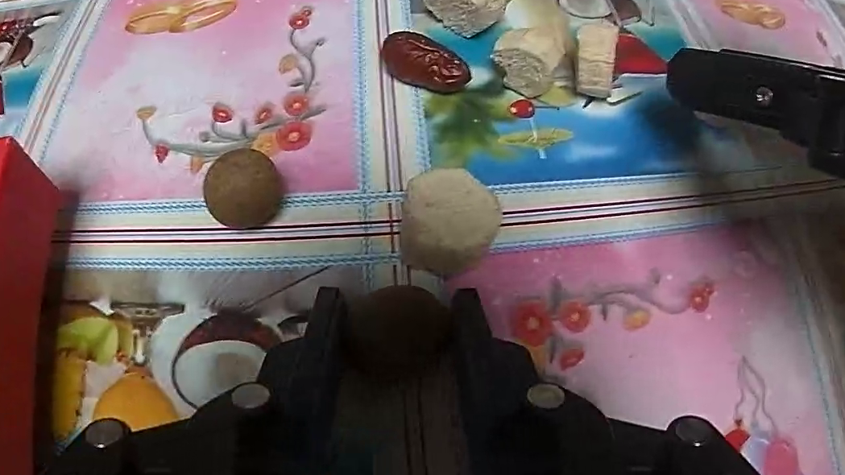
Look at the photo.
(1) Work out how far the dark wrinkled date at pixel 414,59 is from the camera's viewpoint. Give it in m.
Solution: 0.17
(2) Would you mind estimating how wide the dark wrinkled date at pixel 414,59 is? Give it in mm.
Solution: 17
